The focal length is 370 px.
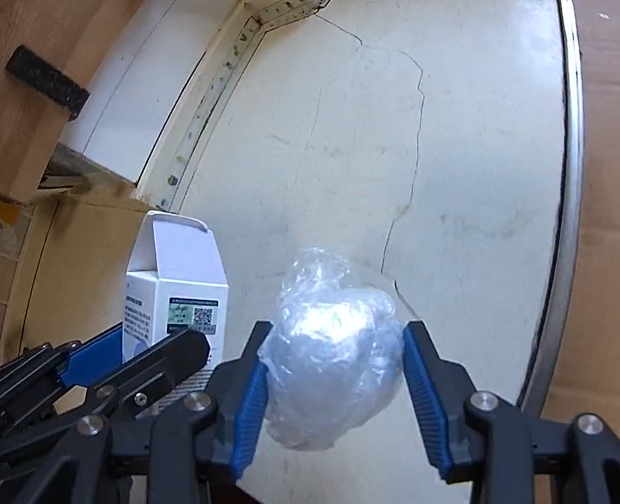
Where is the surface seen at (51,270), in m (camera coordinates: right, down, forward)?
(-0.493, 0.041, 0.576)

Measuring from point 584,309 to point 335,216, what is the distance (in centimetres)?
16.4

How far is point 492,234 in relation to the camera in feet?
0.600

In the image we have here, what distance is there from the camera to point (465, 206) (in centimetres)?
19.7

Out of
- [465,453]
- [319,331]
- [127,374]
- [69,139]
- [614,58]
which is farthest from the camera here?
[69,139]

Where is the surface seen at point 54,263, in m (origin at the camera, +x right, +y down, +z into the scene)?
(-0.479, 0.028, 0.571)

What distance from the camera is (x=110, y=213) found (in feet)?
1.497

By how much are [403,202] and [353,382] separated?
0.147m

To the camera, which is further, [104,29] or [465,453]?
[104,29]

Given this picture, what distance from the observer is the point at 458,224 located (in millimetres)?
196

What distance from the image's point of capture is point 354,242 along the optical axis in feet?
0.757

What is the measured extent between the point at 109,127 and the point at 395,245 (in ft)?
0.936

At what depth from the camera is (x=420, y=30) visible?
0.255m

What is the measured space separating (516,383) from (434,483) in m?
0.068

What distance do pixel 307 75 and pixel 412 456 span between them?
31.1 centimetres

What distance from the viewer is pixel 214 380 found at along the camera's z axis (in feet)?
0.303

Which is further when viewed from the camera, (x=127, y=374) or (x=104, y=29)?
(x=104, y=29)

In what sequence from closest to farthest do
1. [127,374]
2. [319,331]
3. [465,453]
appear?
1. [465,453]
2. [319,331]
3. [127,374]

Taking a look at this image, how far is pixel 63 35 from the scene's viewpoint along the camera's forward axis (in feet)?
0.684

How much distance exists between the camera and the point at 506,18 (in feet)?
0.696

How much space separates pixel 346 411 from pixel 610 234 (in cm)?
15.2

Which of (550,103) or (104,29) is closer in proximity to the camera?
(550,103)

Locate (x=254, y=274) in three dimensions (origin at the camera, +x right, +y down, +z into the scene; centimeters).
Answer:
(-4.1, 1.7, 27.0)
